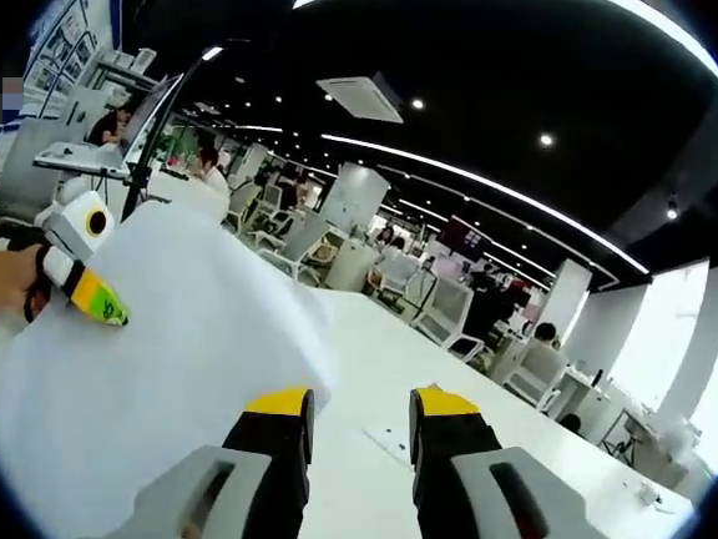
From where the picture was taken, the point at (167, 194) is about 145 cm away.
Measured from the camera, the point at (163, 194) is 143 cm away.
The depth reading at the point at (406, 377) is 54 cm.
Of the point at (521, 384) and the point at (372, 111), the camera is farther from the point at (372, 111).
